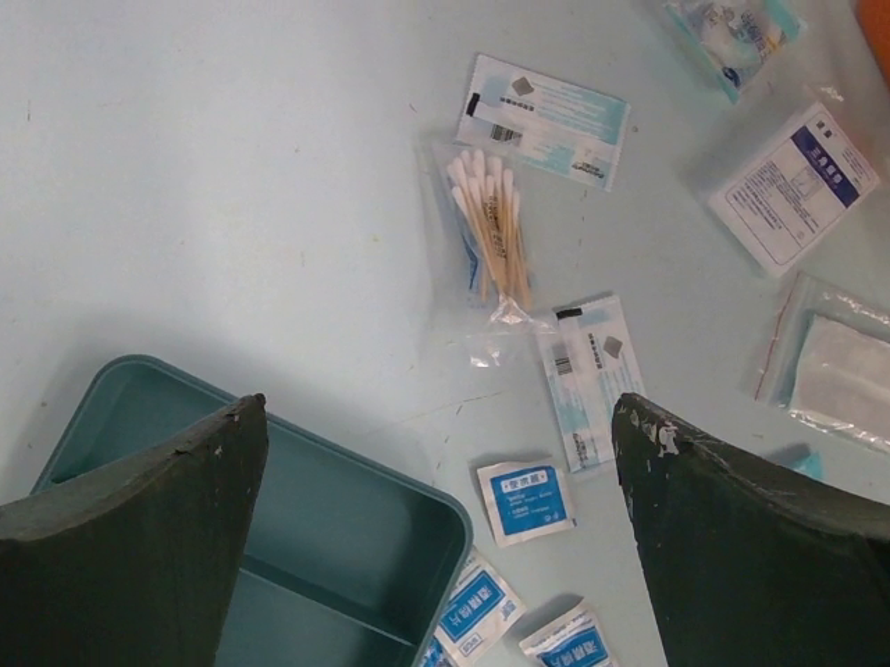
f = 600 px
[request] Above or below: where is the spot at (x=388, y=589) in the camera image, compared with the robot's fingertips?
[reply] below
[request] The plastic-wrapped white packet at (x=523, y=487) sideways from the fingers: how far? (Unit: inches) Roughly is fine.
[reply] 2 in to the right
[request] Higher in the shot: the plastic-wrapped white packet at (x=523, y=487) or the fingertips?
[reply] the fingertips
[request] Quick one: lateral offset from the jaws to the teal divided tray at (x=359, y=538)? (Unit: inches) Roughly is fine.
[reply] 2 in to the left
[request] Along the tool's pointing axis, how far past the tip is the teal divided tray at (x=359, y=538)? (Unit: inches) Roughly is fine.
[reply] 2 in
